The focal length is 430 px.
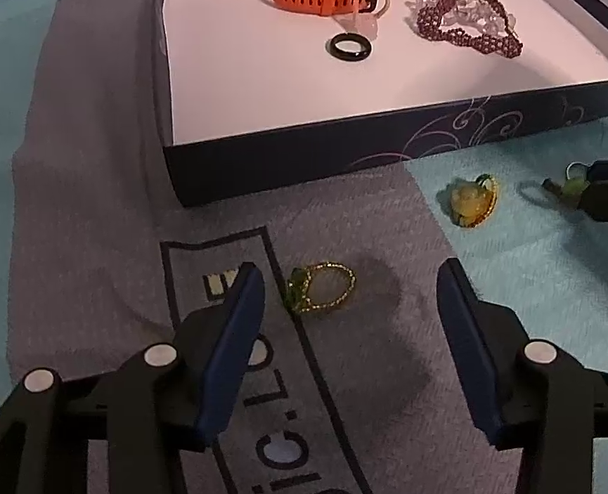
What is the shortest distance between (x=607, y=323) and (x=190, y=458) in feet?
0.49

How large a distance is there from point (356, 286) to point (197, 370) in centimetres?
7.4

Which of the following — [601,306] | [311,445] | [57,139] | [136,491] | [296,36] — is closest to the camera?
[136,491]

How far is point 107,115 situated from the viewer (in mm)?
177

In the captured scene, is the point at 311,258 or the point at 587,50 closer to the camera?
the point at 311,258

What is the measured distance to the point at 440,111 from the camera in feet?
0.48

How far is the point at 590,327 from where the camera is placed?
13.4 cm

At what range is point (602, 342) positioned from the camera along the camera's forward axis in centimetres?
13.1

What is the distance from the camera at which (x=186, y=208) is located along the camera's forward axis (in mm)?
156

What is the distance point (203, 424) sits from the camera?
0.236ft

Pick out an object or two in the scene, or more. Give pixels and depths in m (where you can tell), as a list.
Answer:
- gold-green ring (321, 287)
- dark blue tray (417, 144): 0.162 m
- yellow pendant (474, 199): 0.152 m
- black ring (350, 47)
- purple beaded bracelet (469, 24)

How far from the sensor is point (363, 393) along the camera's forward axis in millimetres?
125

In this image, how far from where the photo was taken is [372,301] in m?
0.14

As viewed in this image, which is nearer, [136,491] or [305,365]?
[136,491]

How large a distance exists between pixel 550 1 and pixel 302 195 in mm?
276

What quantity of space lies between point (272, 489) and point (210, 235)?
0.09m

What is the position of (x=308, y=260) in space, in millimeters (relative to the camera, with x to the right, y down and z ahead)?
(1, 5, 148)

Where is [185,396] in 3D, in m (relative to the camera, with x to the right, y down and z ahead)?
(-0.022, 0.029, 0.076)
